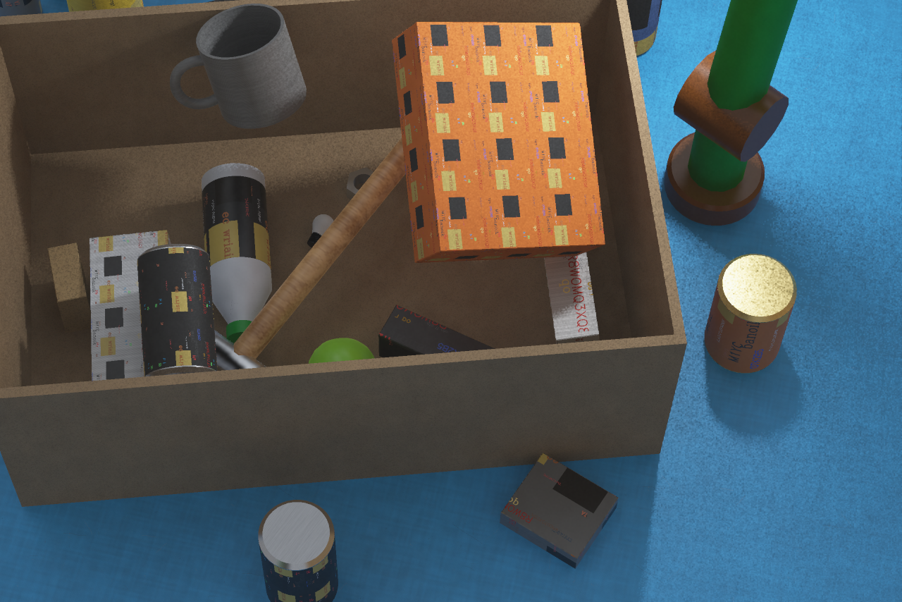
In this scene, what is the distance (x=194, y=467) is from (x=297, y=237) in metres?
0.29

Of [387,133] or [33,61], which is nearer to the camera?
[33,61]

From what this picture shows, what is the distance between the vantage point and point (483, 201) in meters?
1.88

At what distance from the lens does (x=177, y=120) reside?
211.2cm

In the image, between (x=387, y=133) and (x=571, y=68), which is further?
(x=387, y=133)

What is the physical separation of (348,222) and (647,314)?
0.30 meters

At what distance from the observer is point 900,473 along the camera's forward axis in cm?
198.4

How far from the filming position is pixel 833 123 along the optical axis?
7.153ft

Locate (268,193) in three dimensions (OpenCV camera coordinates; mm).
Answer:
(-184, -109, 2121)

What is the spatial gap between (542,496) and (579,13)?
0.47 metres

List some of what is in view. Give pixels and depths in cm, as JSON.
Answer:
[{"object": "bottle", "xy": [237, 242], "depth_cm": 201.9}]

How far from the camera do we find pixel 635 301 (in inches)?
78.79

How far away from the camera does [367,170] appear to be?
6.946 ft

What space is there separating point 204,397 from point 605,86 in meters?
0.55

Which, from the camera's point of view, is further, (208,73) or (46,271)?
(46,271)

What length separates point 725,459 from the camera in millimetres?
1988

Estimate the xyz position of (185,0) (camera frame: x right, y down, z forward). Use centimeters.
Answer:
(-28.4, -32.1, 224.3)

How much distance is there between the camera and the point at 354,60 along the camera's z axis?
2.06 metres
